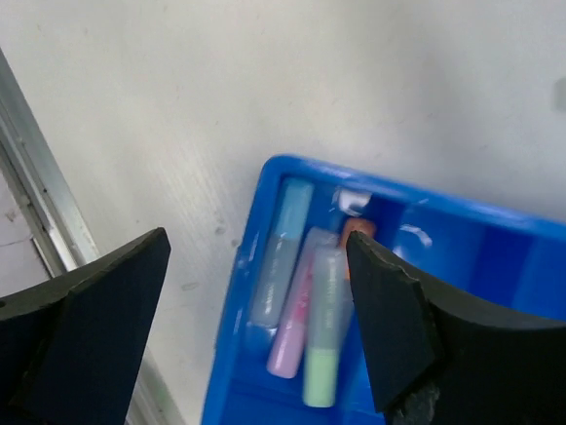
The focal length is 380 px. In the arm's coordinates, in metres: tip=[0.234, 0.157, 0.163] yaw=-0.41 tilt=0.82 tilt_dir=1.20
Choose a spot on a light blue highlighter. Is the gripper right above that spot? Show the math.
Light blue highlighter: pixel (284, 240)
Spot straight below the gripper: (267, 217)
Error right in the image ≈ 0.010 m
Error up in the image ≈ -0.022 m
Image right, in the arm's axes = (cos(yaw), sin(yaw)) = (cos(-0.41), sin(-0.41)) = (0.917, -0.399)
Image up, in the arm's axes = (-sin(yaw), cos(yaw)) = (0.399, 0.917)
Move = error right × image right + error up × image up = 0.010 × (0.917, -0.399) + (-0.022) × (0.399, 0.917) = (0.000, -0.024) m
Goal = tip + move = (0.234, 0.157) + (0.000, -0.024) = (0.234, 0.133) m
Distance to move = √(0.000² + (-0.024)²) = 0.024 m
Lined up (within 0.02 m)? 0.024 ≥ 0.02, so no
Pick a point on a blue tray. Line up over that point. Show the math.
Blue tray: pixel (516, 259)
Spot straight below the gripper: (267, 217)
Error right in the image ≈ 0.160 m
Error up in the image ≈ -0.030 m
Image right, in the arm's axes = (cos(yaw), sin(yaw)) = (cos(-0.41), sin(-0.41)) = (0.917, -0.399)
Image up, in the arm's axes = (-sin(yaw), cos(yaw)) = (0.399, 0.917)
Move = error right × image right + error up × image up = 0.160 × (0.917, -0.399) + (-0.030) × (0.399, 0.917) = (0.135, -0.091) m
Goal = tip + move = (0.234, 0.157) + (0.135, -0.091) = (0.369, 0.066) m
Distance to move = √(0.135² + (-0.091)²) = 0.163 m
Lined up already (within 0.02 m)? 0.163 ≥ 0.02, so no
